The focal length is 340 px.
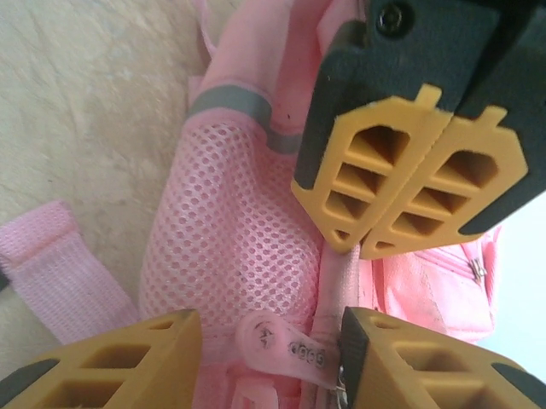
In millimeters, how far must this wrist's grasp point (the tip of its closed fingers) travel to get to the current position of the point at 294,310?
8

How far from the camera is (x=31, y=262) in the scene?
11.2cm

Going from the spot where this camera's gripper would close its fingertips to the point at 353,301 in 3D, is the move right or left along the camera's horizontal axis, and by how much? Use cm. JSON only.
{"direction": "right", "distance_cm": 2.4}

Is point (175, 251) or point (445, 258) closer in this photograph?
point (175, 251)

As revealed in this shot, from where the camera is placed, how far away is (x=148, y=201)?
0.149 meters

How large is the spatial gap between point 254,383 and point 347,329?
2.9cm

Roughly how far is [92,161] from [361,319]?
4.55 inches

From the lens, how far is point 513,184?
68 mm

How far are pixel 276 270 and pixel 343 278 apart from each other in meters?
0.021

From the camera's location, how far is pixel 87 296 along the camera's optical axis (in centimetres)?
12.3

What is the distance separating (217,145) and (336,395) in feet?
0.260

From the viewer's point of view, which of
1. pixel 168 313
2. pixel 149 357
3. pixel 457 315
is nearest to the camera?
pixel 149 357

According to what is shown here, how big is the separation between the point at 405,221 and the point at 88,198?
0.114 m

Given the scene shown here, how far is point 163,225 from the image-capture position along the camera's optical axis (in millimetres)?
98

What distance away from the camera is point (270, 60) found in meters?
0.115

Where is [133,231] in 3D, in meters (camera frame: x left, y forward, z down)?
(0.058, 0.141, 0.012)

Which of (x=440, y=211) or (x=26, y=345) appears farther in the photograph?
(x=26, y=345)

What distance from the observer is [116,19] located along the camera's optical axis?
152 mm

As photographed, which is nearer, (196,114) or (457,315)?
(196,114)

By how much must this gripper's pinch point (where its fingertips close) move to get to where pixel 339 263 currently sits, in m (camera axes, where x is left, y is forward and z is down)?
(-0.021, 0.012, -0.015)

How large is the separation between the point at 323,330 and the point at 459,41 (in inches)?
3.07

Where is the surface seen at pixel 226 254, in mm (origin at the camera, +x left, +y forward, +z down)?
(13, 99, 15)

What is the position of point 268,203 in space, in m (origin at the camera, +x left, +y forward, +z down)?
(0.001, 0.108, 0.000)

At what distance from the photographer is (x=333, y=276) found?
105 millimetres

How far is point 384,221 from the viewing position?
0.091 m

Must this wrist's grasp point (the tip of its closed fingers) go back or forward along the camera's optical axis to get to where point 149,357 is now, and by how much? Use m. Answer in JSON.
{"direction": "back", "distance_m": 0.028}

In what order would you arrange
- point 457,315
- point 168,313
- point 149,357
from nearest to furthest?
point 149,357
point 168,313
point 457,315
